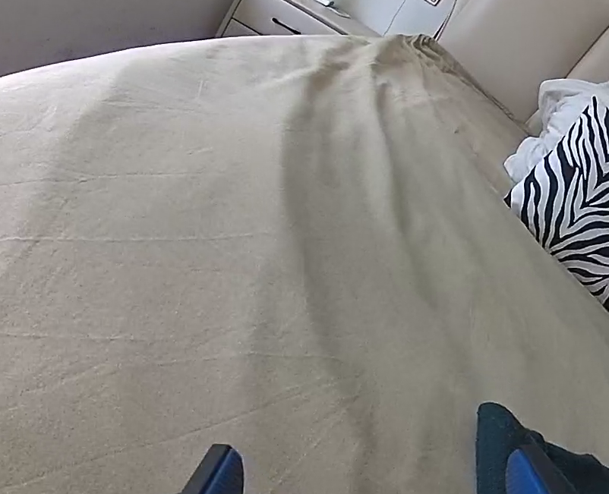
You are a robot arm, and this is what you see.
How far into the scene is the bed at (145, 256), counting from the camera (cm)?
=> I'd say 21.9 cm.
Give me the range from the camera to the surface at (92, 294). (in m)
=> 0.187 m or so.
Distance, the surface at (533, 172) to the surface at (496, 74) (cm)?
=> Around 97.5 cm.
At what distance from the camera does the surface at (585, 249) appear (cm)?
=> Roughly 61.3 cm from the viewpoint.
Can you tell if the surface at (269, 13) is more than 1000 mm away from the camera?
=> yes
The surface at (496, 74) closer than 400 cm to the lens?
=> yes
